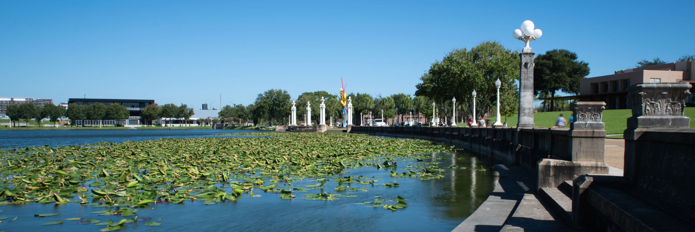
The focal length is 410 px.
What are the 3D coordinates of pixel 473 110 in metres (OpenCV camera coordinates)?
(12.25, -0.57, 39.78)

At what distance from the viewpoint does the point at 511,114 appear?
69.1 metres

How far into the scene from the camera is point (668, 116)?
4.70 m

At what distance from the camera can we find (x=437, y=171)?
43.0 feet

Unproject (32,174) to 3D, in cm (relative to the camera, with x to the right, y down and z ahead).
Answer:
(-900, 166, 1169)

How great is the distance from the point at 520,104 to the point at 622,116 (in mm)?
38689

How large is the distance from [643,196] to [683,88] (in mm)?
1405

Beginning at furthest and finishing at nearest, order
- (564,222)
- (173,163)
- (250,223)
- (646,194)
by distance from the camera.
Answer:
(173,163) → (250,223) → (564,222) → (646,194)

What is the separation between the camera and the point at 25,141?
39.2 m

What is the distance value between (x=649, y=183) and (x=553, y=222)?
1464 millimetres

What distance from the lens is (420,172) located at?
503 inches

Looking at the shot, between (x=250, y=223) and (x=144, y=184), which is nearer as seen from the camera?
(x=250, y=223)

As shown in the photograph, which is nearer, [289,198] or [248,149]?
[289,198]

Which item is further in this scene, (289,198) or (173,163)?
(173,163)

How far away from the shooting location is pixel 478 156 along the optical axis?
1869cm

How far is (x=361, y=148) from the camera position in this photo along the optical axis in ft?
71.9

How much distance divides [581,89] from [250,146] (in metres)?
66.7

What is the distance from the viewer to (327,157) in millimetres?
17312

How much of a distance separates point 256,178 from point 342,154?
7.49m

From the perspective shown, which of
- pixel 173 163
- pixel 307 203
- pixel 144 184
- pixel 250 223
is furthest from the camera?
pixel 173 163

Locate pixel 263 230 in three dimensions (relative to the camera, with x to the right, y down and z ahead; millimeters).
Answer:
(-1369, 1876, 6691)

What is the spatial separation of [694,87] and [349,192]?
217 ft

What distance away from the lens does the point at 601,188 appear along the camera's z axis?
181 inches
